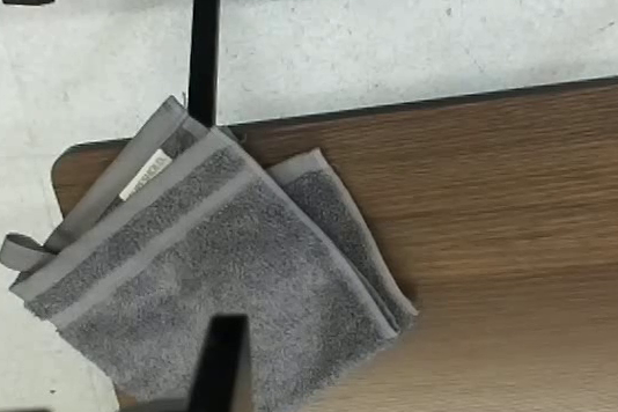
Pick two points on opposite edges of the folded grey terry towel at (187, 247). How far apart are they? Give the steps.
Real size ~ 17.9 cm
Edge pixels: (114, 161), (313, 394)
Size in pixels = sqrt((313 - 114)**2 + (394 - 161)**2) = 306 px
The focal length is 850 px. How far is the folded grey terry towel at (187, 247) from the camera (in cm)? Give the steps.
Distance from the camera = focal length * real size / size in pixels = 850 * 17.9 / 306 = 49.7 cm
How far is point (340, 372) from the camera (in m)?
0.501
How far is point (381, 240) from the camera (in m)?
0.490
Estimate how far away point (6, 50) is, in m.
1.132
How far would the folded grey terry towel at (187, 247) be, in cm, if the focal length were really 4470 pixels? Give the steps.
Distance from the camera = focal length * real size / size in pixels = 4470 * 17.9 / 306 = 261.5 cm
